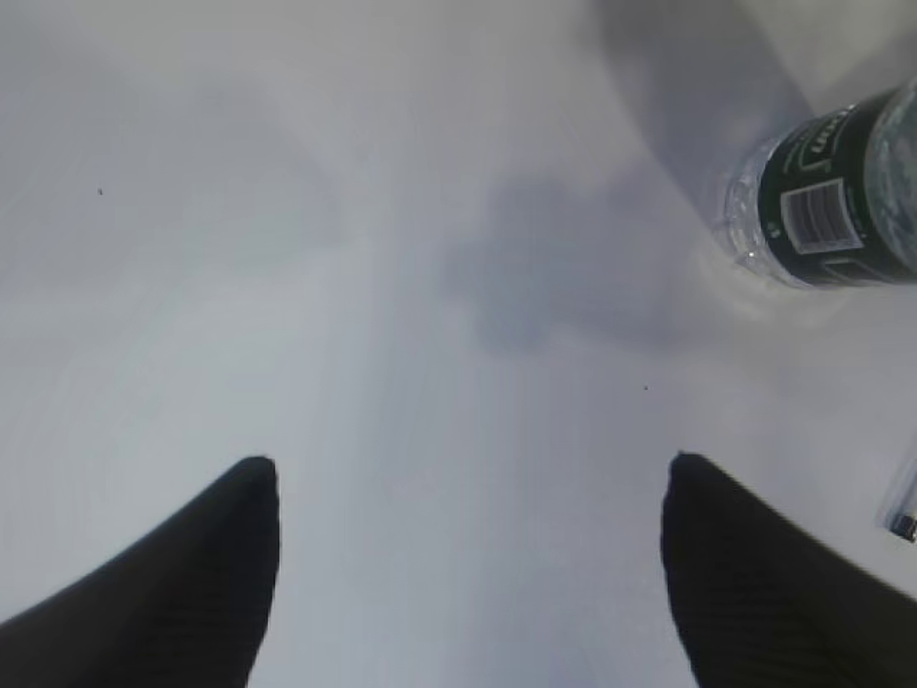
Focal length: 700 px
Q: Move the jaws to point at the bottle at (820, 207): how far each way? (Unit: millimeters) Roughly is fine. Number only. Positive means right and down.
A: (104, -29)
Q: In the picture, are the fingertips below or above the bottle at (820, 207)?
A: below
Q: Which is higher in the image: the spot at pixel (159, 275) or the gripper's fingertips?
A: the spot at pixel (159, 275)
